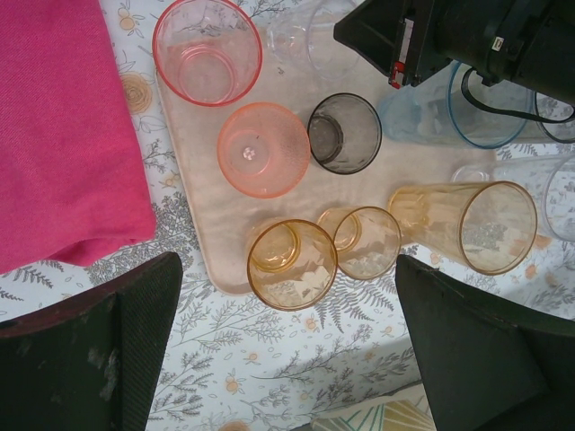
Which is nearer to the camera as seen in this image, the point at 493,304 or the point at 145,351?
the point at 493,304

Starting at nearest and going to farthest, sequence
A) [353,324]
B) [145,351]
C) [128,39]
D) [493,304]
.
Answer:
1. [493,304]
2. [145,351]
3. [128,39]
4. [353,324]

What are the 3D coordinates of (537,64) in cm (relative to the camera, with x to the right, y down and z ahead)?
(14.0, -8.4, 19.2)

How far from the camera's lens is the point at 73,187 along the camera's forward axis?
305 millimetres

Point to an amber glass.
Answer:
[292, 265]

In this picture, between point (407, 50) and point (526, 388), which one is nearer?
point (526, 388)

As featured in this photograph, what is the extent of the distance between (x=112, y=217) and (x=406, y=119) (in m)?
0.29

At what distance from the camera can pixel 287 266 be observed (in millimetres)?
401

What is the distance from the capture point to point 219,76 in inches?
14.20

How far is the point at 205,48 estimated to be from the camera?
0.35m

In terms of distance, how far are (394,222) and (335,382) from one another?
0.24m

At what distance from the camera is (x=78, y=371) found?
3.01 inches

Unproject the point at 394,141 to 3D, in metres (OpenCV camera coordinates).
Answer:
(0.132, -0.089, 0.418)

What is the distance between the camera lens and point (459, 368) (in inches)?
3.66

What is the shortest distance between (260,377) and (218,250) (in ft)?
0.55

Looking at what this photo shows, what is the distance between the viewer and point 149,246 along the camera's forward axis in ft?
1.21

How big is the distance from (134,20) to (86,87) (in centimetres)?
8.5

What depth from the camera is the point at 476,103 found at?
0.27 meters
